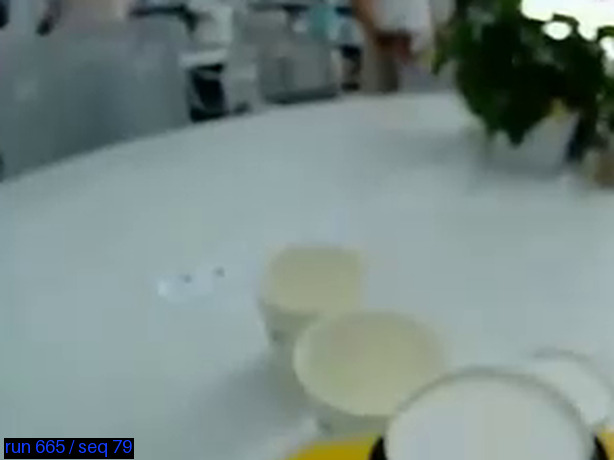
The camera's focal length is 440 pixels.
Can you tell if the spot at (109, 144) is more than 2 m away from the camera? No.
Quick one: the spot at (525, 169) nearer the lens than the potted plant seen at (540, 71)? No.
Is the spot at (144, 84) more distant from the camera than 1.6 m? No.
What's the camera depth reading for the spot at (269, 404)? 0.281 m.
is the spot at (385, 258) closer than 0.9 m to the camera Yes.
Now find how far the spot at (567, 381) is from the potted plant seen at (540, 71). 0.536 m.
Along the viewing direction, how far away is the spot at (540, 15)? 0.587 m.
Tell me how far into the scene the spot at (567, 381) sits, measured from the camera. 0.172 m.
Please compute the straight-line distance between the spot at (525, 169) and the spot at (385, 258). 0.405 m.
